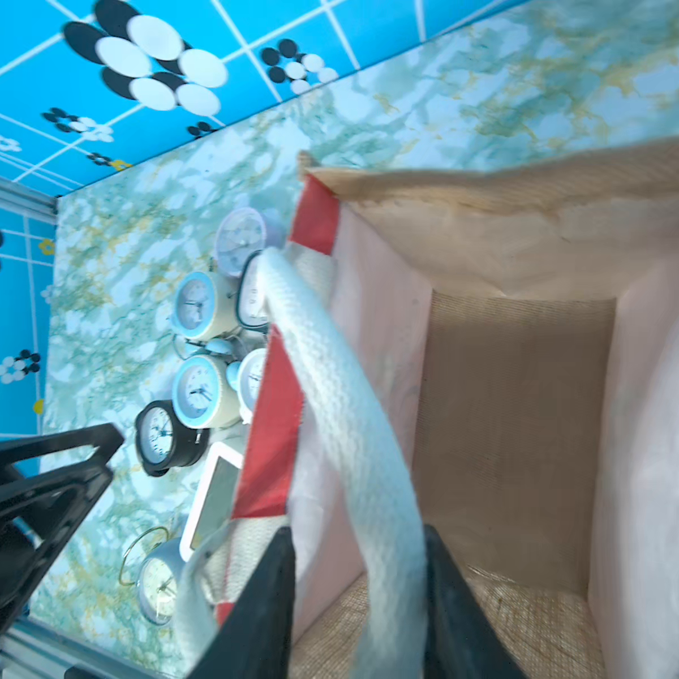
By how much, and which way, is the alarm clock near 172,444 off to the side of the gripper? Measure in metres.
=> From here, 0.20 metres to the left.
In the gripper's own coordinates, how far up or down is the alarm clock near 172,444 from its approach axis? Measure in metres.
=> Shift 0.23 metres down.
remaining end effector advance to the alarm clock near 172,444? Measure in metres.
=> Still 0.29 metres.
